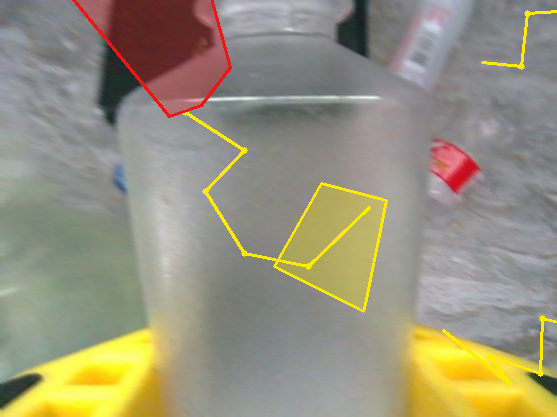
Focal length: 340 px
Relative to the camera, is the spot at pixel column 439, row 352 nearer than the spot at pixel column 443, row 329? Yes
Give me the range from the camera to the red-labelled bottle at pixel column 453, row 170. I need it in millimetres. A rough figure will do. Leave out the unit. 296
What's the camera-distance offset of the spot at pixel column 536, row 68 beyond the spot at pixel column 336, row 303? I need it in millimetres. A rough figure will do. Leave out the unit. 292
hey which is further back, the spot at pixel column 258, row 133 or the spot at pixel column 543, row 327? spot at pixel column 543, row 327
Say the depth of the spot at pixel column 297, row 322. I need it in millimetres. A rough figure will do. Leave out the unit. 62
